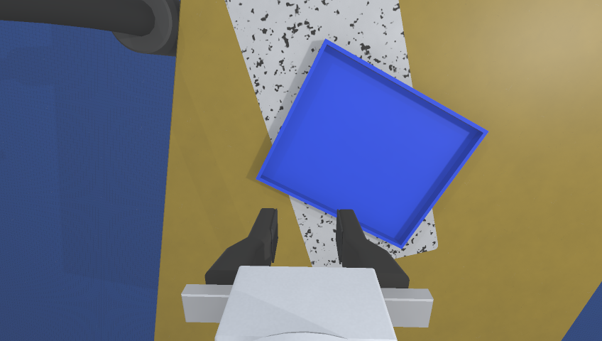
(1) What is the full left/right, up/down, forward/back move of the jaws toward the spot at pixel (200, 80) in mm? Reply in plain English.
Solution: Expressed in the hand's own frame, the displacement to the spot at pixel (200, 80) is 163mm to the left, 60mm up and 316mm forward.
(2) The tray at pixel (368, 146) - right of the hand or not? Reply YES or NO.
Solution: YES.
(3) For alignment with the spot at pixel (471, 120), how much vertical motion in the tool frame does the gripper need in mm? Reply in plain English.
Solution: Measured in the wrist cam image, the spot at pixel (471, 120)'s vertical distance from the end effector's aim line is 2mm up.
(4) If the gripper were to line up with the spot at pixel (471, 120), would it shift left or right? Reply in plain English.
Solution: Horizontally, the spot at pixel (471, 120) is offset from the gripper to the right.
